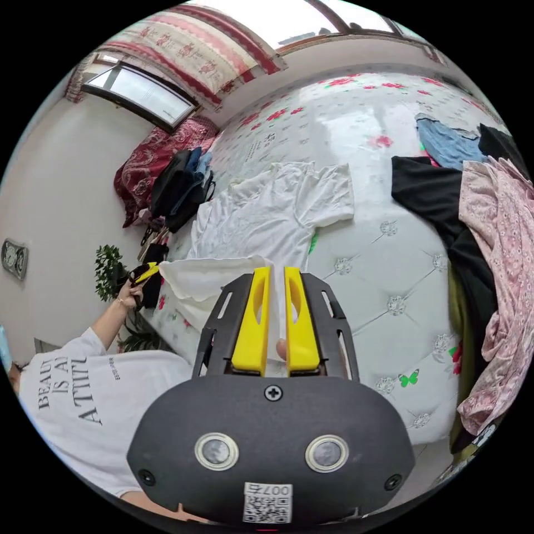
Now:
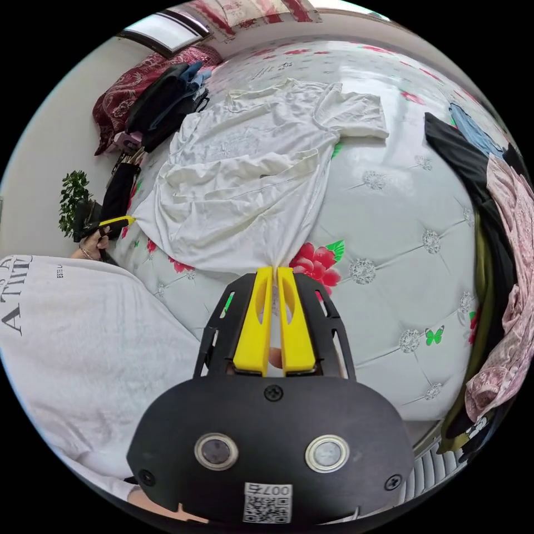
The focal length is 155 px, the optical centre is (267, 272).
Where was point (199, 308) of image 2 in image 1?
hidden
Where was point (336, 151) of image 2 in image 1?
[313, 244]
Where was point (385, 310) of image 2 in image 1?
[360, 366]
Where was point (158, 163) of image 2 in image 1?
[184, 247]
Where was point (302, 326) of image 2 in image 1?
moved
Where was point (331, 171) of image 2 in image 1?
[310, 265]
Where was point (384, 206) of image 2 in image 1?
[352, 287]
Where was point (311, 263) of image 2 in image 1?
hidden
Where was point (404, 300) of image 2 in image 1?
[375, 357]
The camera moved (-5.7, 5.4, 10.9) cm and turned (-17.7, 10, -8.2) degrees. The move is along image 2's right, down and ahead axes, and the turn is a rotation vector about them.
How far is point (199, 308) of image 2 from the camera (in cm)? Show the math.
Match in image 1: hidden, so can't triangulate
Estimated depth ≈ 27.7 cm
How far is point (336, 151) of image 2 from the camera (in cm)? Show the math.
Match in image 1: (313, 244)
Lens distortion: too large to triangulate
Estimated depth ≈ 20.0 cm
